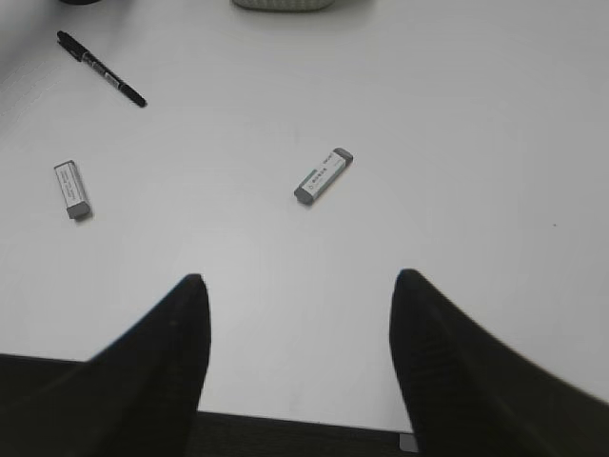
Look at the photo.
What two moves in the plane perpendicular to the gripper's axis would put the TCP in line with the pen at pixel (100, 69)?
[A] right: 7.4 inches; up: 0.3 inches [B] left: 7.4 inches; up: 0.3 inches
[B] left: 7.4 inches; up: 0.3 inches
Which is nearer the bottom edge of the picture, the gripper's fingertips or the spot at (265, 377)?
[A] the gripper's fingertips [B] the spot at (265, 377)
[B] the spot at (265, 377)
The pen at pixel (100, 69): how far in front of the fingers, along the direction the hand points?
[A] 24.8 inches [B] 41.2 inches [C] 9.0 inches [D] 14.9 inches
[D] 14.9 inches
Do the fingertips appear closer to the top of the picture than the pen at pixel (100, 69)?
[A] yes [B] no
[B] no
